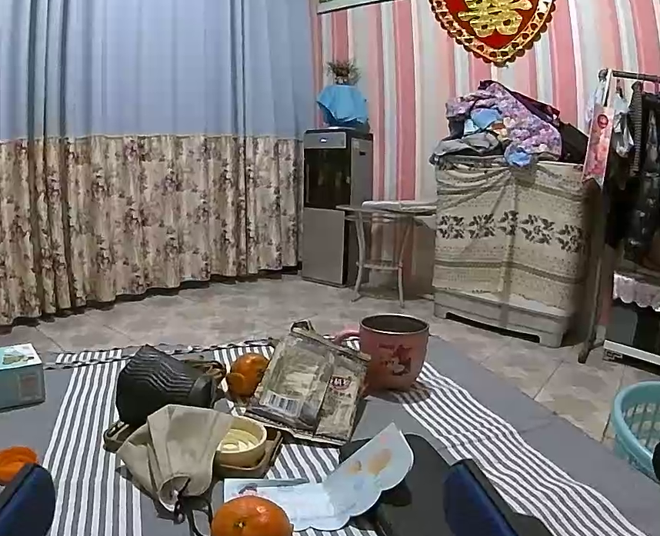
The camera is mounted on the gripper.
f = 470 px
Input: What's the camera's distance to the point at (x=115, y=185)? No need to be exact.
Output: roughly 241 cm
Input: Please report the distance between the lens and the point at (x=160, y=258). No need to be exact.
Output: roughly 269 cm
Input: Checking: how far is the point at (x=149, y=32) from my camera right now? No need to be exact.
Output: roughly 239 cm
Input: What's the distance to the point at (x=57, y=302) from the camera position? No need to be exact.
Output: roughly 221 cm
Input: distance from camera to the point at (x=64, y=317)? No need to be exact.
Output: roughly 224 cm
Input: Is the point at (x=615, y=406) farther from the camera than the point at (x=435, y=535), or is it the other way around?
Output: the point at (x=615, y=406)
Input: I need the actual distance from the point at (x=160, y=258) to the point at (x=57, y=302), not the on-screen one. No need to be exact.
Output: roughly 69 cm
